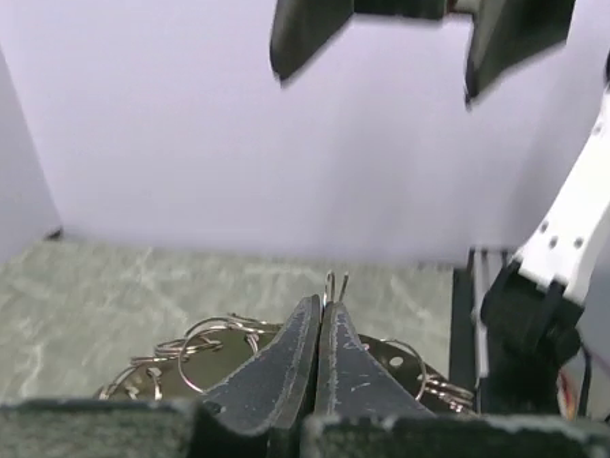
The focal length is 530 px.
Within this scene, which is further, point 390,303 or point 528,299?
point 390,303

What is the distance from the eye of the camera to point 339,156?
78.7 centimetres

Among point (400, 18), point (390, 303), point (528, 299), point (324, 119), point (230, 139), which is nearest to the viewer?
point (400, 18)

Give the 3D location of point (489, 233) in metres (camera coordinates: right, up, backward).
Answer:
(0.279, -0.007, -0.787)

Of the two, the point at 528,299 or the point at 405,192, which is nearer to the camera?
the point at 528,299

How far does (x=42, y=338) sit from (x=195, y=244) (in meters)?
0.29

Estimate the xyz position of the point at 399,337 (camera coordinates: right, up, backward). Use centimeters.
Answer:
(11.8, -13.4, -64.9)

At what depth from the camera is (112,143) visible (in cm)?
87.3

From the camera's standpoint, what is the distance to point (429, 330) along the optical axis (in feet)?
2.16

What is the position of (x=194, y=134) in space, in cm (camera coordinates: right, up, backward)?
(-16.6, 14.3, -82.9)

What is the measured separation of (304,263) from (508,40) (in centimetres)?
65.9

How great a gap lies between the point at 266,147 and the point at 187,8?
0.701 ft

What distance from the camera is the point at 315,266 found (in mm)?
805

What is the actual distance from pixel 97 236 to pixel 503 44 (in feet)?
3.02

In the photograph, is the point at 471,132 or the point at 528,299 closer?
the point at 528,299

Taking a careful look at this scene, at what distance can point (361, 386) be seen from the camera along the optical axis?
8.6 cm

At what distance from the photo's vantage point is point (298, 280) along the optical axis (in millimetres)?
779

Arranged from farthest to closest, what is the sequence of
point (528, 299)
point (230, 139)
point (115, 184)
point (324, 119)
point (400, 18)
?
point (115, 184) → point (230, 139) → point (324, 119) → point (528, 299) → point (400, 18)

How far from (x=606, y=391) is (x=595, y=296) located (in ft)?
0.59

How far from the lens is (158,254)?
2.860 feet

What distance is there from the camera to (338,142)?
2.554 feet

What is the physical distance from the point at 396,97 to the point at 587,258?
36.4 centimetres

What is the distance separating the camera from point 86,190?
3.049 ft
